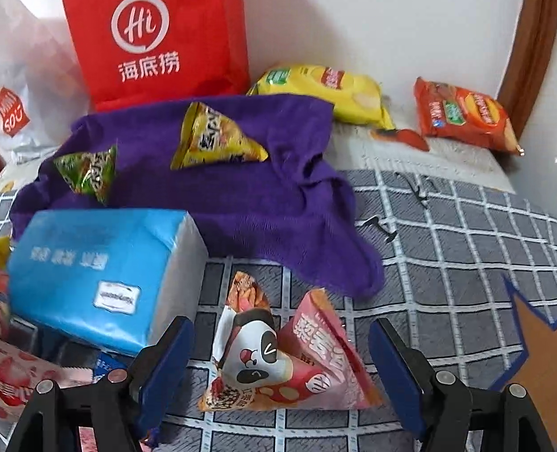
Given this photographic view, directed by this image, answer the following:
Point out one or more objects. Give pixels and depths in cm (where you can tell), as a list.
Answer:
- white wall [388, 12]
- grey checked bedspread [432, 266]: 19.0 cm

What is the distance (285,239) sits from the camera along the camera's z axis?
0.178 meters

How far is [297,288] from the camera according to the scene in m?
0.185

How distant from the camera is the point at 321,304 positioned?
127 millimetres

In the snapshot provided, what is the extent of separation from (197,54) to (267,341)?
317 mm

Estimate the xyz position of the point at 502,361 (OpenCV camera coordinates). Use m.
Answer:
(0.165, 0.095, 0.132)

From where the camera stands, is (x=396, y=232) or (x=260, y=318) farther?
(x=396, y=232)

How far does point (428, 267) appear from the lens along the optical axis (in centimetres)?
18.9

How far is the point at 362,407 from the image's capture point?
4.76 inches

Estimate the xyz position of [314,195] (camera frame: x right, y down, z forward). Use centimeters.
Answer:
(2.5, -2.2, 19.4)

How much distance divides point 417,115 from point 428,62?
4.24 inches

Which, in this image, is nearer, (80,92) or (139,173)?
(139,173)

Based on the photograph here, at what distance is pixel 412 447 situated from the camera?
10.7cm

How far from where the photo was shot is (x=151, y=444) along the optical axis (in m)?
0.113

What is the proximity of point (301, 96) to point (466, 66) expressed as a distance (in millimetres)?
319

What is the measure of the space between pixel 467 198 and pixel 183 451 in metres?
0.327

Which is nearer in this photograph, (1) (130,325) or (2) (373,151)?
(1) (130,325)

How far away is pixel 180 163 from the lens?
0.259 meters
